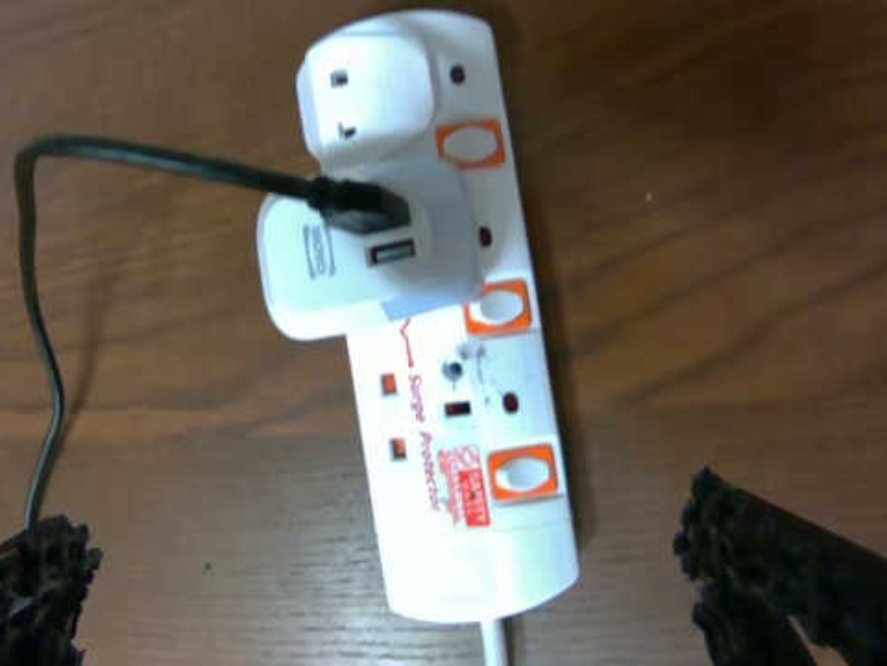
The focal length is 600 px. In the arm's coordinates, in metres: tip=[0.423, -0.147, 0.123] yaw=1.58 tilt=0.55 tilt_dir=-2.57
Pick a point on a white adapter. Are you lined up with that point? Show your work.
White adapter: at (398, 74)
Going straight down, the gripper lands at: (460, 447)
Offset right in the image ~ -0.019 m
Offset up in the image ~ 0.121 m
Image right, in the arm's axes = (cos(yaw), sin(yaw)) = (cos(1.58), sin(1.58)) = (-0.009, 1.000)
Image up, in the arm's axes = (-sin(yaw), cos(yaw)) = (-1.000, -0.009)
Move = offset right * image right + offset up * image up = -0.019 * (-0.009, 1.000) + 0.121 * (-1.000, -0.009) = (-0.121, -0.020) m
New position = tip + move = (0.423, -0.147) + (-0.121, -0.020) = (0.302, -0.167) m
Length of the move = sqrt((-0.121)**2 + (-0.020)**2) = 0.123 m
Lined up (within 0.02 m)? 0.123 >= 0.02, so no
